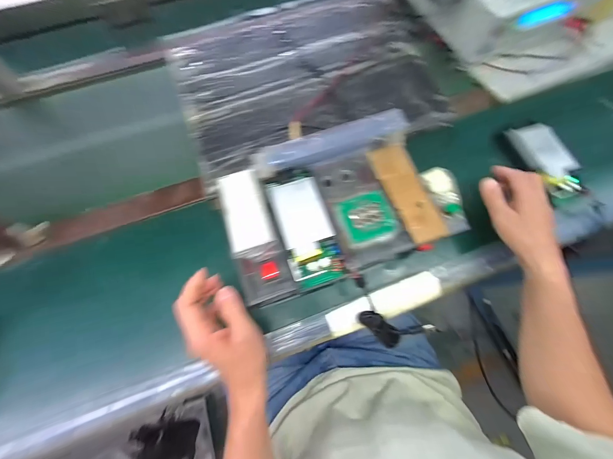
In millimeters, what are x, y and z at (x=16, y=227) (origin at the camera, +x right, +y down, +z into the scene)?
(-472, -3, 423)

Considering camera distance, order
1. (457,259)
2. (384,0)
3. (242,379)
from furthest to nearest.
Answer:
(384,0), (457,259), (242,379)

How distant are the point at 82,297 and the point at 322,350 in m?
0.48

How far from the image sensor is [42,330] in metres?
0.44

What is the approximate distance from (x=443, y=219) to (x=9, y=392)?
0.71m

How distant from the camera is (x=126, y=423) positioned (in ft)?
2.75

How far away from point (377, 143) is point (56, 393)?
0.68 m

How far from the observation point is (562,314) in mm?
348

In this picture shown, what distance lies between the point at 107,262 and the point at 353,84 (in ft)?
2.01

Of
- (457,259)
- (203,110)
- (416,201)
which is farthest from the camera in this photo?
(203,110)

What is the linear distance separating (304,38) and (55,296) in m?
0.69

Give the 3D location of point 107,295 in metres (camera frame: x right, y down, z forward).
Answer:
(-0.409, 0.136, 0.536)

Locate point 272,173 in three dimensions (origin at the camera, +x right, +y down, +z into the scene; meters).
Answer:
(-0.049, -0.080, 0.374)

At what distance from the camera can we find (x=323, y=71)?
53.2cm

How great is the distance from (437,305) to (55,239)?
4.466 ft

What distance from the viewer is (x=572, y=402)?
34.5cm

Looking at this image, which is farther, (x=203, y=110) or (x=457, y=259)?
(x=203, y=110)

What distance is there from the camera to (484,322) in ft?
3.56

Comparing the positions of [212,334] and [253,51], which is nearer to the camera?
[212,334]

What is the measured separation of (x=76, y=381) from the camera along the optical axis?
0.47m

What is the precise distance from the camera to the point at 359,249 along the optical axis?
36.5 centimetres

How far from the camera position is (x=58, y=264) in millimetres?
461

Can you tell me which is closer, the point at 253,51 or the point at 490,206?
the point at 490,206
